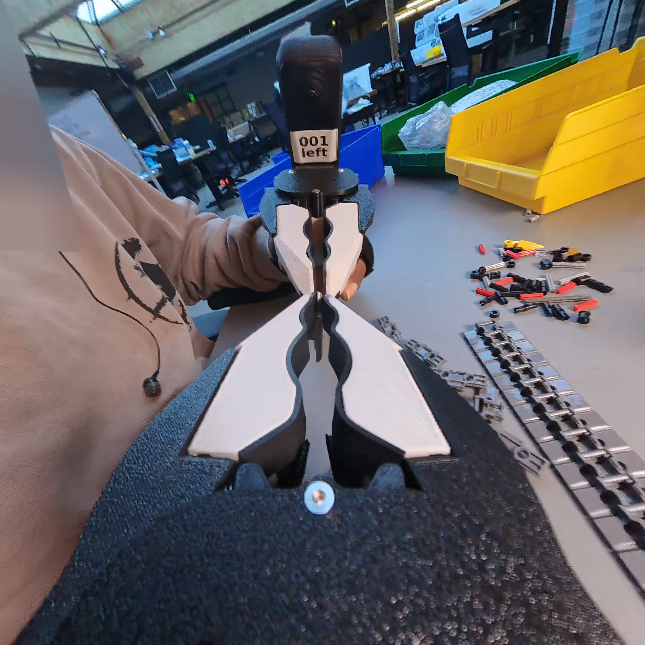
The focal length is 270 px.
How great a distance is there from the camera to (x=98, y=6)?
189.45 inches

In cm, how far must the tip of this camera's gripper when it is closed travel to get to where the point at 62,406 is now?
19.4

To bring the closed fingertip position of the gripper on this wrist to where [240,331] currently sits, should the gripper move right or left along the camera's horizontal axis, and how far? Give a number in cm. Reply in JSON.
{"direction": "left", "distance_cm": 10.6}

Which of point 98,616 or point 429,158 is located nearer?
point 98,616

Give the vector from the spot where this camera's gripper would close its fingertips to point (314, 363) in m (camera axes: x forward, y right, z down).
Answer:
(0.112, -0.008, 0.054)

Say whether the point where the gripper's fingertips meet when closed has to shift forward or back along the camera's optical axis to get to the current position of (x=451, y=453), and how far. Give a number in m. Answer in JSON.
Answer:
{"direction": "back", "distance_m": 0.089}

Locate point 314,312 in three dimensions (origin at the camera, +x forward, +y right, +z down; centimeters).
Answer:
(12.8, -0.4, -0.5)

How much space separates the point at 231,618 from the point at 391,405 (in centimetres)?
5.2

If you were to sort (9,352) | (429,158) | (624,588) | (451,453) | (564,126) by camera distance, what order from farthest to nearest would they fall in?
(429,158) > (564,126) > (9,352) > (624,588) > (451,453)

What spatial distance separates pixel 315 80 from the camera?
18.6 cm

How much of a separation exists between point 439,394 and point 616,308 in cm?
22.8

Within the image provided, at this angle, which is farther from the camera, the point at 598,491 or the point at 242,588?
the point at 598,491

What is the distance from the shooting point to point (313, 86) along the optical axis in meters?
0.188

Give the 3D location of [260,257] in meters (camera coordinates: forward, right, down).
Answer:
(0.347, -0.079, -0.083)

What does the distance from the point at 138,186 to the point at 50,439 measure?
1.021 feet

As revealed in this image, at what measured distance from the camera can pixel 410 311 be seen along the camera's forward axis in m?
0.275

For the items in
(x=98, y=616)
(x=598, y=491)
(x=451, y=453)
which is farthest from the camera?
(x=598, y=491)

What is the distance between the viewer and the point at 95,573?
0.148 feet

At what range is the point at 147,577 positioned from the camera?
0.137 ft

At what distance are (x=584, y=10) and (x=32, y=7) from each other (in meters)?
7.338

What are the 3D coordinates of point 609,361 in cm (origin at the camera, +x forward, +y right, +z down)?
(17.8, 18.8, 2.6)

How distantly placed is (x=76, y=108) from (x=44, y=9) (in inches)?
116.15

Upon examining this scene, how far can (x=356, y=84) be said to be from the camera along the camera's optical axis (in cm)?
235.1

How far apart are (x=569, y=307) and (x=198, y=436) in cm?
27.8

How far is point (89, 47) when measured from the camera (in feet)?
15.936

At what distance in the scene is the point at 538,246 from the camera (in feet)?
0.914

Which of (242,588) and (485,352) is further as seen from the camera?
(485,352)
